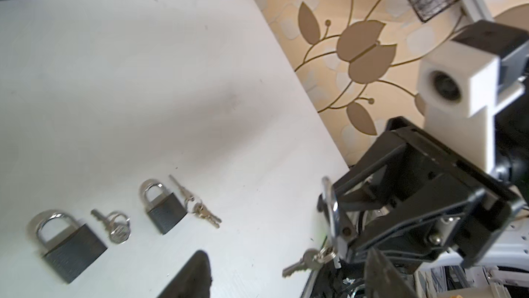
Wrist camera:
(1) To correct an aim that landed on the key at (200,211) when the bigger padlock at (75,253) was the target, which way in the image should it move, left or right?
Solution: Left
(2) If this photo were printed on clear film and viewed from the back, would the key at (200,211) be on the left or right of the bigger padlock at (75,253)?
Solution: Left
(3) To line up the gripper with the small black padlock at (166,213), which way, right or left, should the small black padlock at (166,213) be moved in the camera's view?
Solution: Right
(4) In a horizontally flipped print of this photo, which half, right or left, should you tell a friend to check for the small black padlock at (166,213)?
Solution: Right
